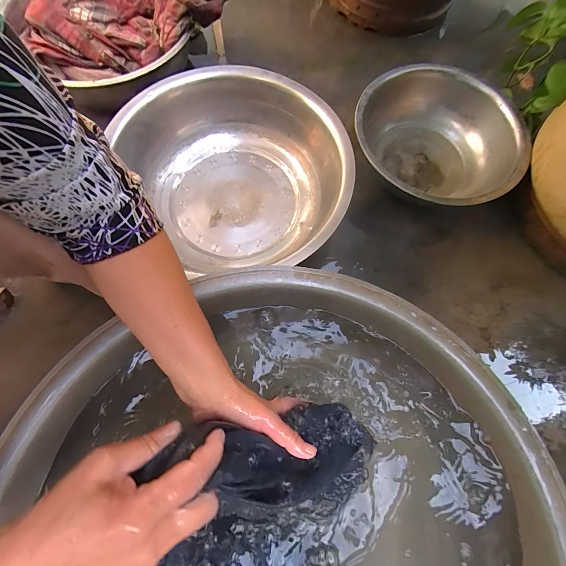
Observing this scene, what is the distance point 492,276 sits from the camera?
0.537 m

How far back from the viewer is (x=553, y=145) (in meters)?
0.462

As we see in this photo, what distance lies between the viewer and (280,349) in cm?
37.9

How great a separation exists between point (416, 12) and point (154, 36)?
56.1cm

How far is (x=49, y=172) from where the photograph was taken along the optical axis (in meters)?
0.183

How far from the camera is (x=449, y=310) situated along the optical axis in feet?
1.721

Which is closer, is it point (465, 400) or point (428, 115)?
point (465, 400)

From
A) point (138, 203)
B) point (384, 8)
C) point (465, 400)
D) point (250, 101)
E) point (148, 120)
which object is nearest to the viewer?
point (138, 203)

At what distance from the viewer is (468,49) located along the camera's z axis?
2.441 ft

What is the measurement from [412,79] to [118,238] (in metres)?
0.631

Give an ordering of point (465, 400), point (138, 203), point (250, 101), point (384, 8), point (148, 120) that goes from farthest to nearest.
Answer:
point (384, 8) > point (250, 101) > point (148, 120) > point (465, 400) > point (138, 203)

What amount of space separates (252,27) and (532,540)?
3.437ft

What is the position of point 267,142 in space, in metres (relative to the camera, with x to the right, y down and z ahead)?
(-0.033, -0.290, 0.590)

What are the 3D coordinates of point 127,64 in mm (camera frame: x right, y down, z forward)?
(-312, -438, 574)

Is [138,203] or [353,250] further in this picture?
[353,250]

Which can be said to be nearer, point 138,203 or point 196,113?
point 138,203

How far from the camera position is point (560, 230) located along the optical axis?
1.541ft

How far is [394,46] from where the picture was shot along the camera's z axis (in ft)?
2.344

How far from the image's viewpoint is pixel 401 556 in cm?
31.3

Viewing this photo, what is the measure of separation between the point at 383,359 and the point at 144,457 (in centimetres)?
28.5

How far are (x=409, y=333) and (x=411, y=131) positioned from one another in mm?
488

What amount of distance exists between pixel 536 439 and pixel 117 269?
0.464m

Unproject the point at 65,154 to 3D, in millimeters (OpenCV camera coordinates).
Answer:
(-142, -84, 187)
